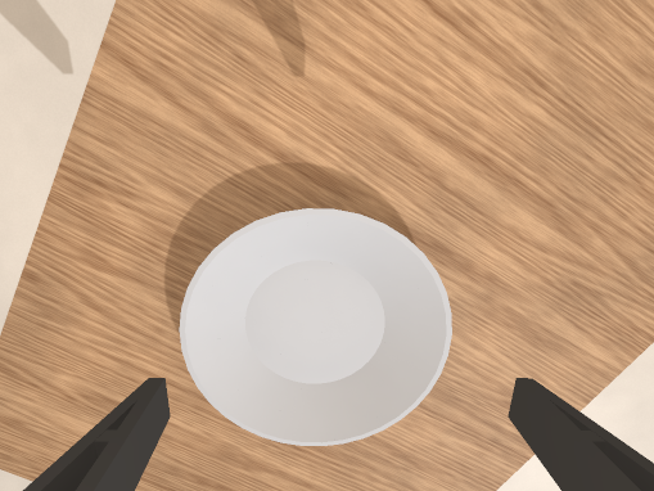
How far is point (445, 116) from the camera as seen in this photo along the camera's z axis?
18.7cm

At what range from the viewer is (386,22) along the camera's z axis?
0.174 meters

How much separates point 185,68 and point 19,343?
18.9 centimetres

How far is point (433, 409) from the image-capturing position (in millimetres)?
240

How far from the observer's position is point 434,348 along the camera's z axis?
20.3 centimetres

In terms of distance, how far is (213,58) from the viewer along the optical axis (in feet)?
0.569

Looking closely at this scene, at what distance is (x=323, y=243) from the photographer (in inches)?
7.53

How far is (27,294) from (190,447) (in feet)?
0.461

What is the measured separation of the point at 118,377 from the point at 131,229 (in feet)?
0.323

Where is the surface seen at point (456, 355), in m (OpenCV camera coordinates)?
(0.079, 0.068, 0.228)

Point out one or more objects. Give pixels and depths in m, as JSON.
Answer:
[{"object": "plate", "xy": [315, 327], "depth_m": 0.213}]

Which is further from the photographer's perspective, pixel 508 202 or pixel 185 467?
pixel 185 467

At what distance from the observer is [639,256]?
0.214m

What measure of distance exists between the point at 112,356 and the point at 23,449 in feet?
0.344

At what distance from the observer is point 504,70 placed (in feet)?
0.598

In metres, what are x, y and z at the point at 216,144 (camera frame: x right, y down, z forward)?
(-0.055, -0.050, 0.184)
